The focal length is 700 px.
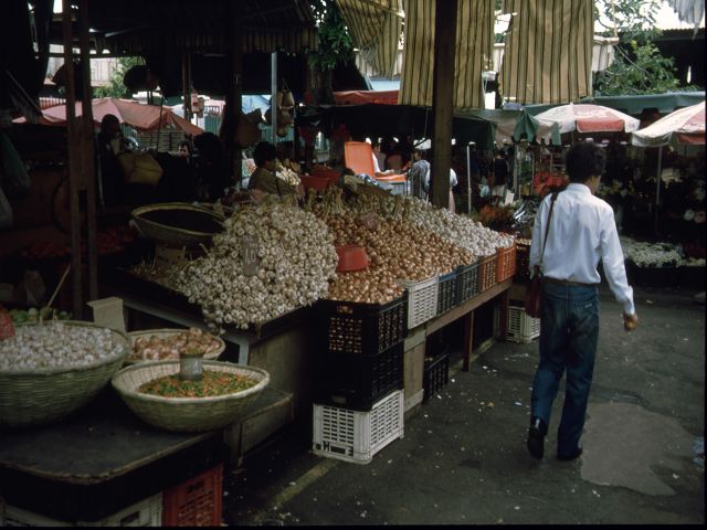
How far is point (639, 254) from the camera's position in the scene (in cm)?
1254

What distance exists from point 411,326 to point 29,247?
3477 millimetres

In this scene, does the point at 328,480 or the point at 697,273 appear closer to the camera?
the point at 328,480

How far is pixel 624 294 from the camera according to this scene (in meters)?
4.57

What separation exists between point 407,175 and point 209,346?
44.6 feet

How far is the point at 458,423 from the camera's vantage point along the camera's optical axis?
5.73 meters

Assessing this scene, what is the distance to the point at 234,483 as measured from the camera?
4.54 m

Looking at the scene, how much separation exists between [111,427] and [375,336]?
6.51 feet

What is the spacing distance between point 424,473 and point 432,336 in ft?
6.90

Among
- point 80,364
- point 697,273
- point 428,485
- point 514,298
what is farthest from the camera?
point 697,273

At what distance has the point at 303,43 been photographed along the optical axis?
9906 millimetres

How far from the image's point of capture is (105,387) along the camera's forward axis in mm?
3510

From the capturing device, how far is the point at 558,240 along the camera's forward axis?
4789 millimetres

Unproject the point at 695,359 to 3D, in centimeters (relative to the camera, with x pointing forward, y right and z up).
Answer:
(775, 377, -104)

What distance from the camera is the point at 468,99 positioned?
9008 millimetres

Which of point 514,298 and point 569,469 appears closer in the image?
point 569,469

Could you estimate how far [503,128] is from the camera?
14.5m

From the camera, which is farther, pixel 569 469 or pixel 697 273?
pixel 697 273

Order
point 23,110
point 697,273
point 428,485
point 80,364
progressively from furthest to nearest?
point 697,273
point 23,110
point 428,485
point 80,364

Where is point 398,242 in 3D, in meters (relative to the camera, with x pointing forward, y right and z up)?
(6.21, 0.39, 0.20)

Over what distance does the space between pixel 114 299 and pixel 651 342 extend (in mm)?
6535

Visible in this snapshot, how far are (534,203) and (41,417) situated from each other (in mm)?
10926

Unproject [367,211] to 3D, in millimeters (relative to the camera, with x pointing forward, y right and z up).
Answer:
(6660, 131, 507)
